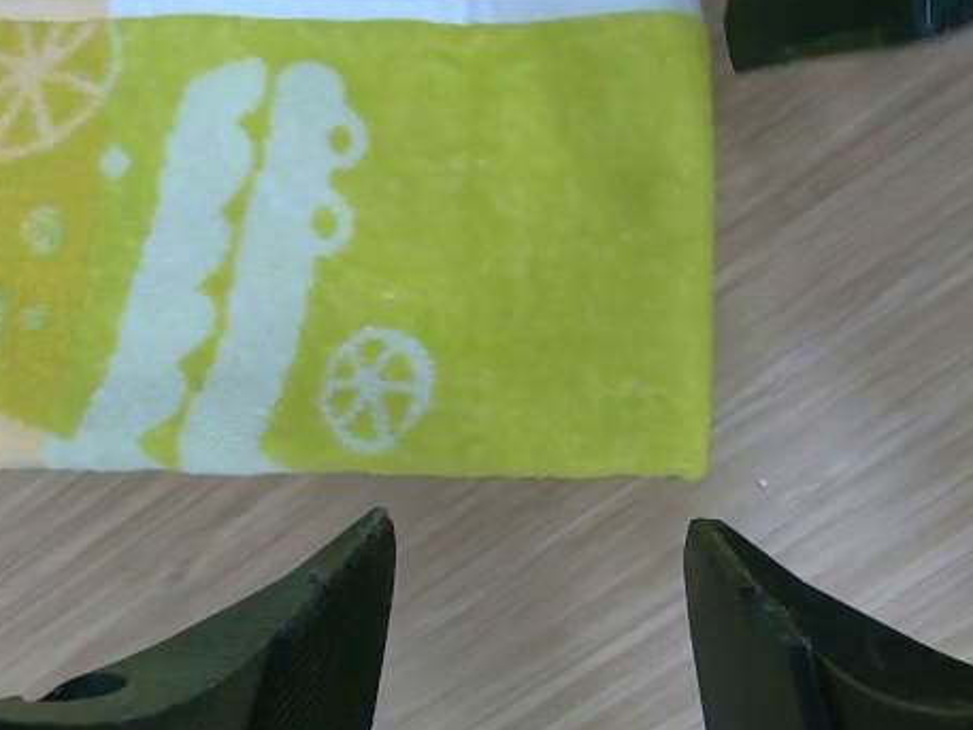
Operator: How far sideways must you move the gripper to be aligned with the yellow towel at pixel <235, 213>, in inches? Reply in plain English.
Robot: The lateral shift required before the jaws line up with the yellow towel at pixel <235, 213> is 3.2 in left.
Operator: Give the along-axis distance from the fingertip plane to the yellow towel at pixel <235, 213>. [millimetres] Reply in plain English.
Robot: Only counting the approach direction, the yellow towel at pixel <235, 213> is forward of the fingertip plane by 101 mm.
